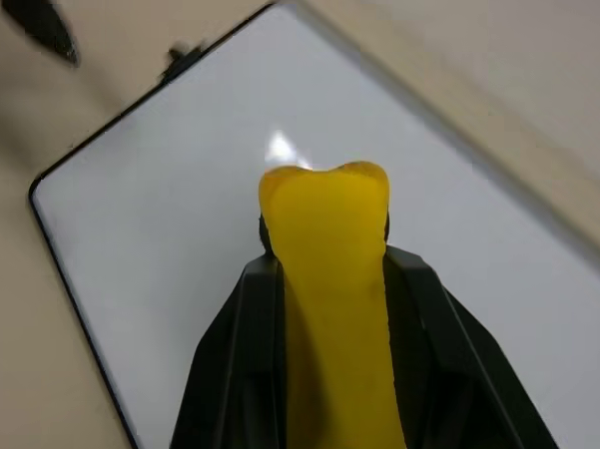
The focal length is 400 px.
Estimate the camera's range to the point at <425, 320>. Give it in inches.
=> The camera is 2.7in from the point at <425, 320>.
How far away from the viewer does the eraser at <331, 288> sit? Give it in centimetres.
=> 9.0cm, roughly.
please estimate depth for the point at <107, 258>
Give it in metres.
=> Close to 0.202m.
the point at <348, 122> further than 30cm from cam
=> no
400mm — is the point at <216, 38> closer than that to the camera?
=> yes
